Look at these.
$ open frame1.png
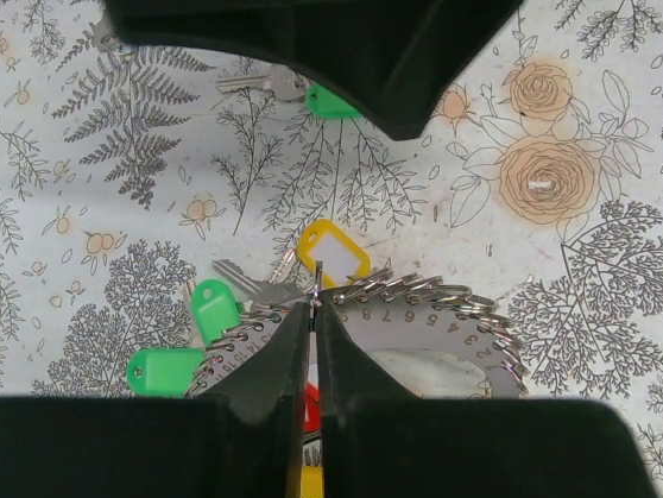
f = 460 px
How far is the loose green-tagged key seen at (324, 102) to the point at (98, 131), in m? About 0.130 m.
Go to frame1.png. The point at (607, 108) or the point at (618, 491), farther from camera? The point at (607, 108).
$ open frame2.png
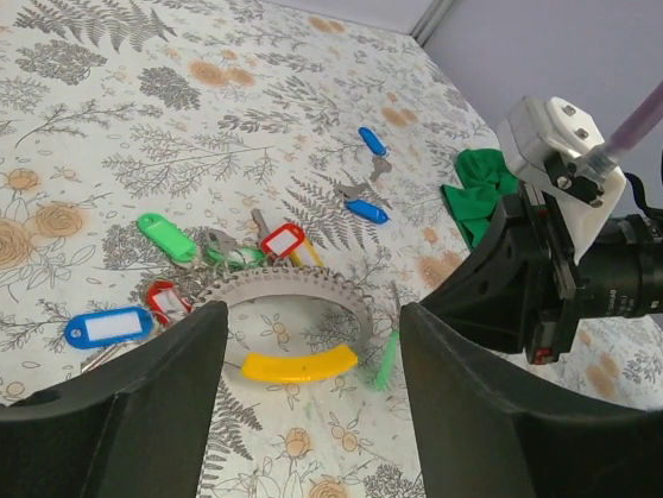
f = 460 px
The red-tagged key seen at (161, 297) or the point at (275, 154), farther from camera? The point at (275, 154).
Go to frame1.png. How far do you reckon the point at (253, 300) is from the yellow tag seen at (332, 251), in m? About 0.046 m.
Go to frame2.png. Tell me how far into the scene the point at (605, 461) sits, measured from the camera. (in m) About 0.049 m.
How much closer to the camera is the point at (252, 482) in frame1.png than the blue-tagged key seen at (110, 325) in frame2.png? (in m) 0.222 m.
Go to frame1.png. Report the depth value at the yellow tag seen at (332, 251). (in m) About 0.204 m.
